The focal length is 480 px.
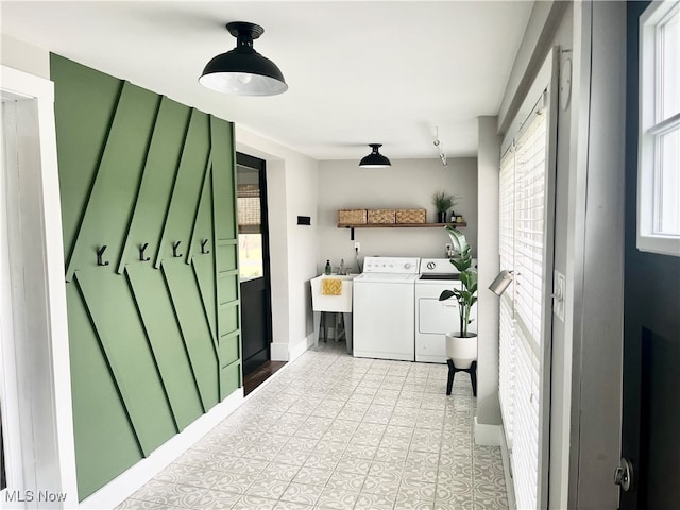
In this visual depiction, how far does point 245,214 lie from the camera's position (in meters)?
4.71

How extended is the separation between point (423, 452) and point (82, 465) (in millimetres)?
1976

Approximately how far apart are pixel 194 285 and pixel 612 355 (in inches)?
107

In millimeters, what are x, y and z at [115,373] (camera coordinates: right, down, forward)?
(-1174, 619, 2482)

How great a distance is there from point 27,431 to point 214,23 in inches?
76.4

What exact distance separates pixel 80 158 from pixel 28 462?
1414 mm

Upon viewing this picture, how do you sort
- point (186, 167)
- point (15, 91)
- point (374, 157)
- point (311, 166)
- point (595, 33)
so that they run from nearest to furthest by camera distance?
point (595, 33) < point (15, 91) < point (186, 167) < point (374, 157) < point (311, 166)

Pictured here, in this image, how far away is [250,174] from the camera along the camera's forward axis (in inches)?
187

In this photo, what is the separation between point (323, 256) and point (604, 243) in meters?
5.08

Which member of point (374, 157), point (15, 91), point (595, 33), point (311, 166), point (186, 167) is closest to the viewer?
point (595, 33)

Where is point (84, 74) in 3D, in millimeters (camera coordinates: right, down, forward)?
(-1218, -858, 2266)

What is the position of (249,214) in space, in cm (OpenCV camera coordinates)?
(-91, -41, 476)

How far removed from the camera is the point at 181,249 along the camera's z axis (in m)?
3.11

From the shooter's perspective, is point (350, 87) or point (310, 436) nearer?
point (350, 87)

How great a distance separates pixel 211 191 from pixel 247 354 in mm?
1833

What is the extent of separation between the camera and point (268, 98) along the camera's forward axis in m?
2.89

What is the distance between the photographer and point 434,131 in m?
3.91

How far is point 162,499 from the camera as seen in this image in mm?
2559

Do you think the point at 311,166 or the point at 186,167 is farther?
the point at 311,166

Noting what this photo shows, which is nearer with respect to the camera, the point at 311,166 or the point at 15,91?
the point at 15,91

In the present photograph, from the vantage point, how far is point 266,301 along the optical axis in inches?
198

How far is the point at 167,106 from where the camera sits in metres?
2.91

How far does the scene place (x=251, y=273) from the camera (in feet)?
15.6
